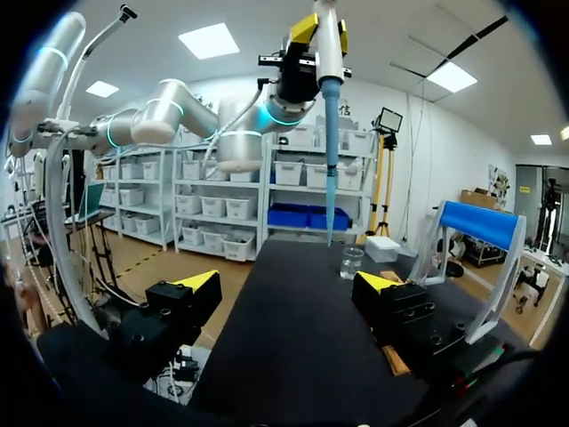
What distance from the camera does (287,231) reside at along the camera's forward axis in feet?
7.958

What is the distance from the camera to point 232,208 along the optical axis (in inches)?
79.72

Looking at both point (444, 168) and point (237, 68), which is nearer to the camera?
point (237, 68)

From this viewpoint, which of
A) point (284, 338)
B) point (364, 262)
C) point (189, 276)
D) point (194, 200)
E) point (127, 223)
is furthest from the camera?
point (127, 223)

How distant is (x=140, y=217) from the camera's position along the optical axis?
7.598 feet

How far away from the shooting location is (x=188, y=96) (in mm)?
415

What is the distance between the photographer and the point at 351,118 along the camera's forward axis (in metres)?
2.276

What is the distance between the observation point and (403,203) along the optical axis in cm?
238.6

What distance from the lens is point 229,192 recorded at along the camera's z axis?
2.458 m

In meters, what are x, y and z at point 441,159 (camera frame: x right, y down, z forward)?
(2.517, -0.793, 2.252)

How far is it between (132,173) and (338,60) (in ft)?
10.586

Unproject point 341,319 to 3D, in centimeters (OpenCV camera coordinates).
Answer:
(11.4, 23.9, 33.9)

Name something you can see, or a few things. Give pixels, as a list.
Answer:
- small clear glass beaker (353, 260)

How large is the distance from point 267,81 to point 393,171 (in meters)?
2.586

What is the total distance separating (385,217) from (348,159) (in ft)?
2.711

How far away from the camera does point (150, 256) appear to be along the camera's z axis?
6.182 feet

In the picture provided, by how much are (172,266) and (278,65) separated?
223.5cm

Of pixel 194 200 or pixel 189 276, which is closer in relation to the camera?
pixel 189 276
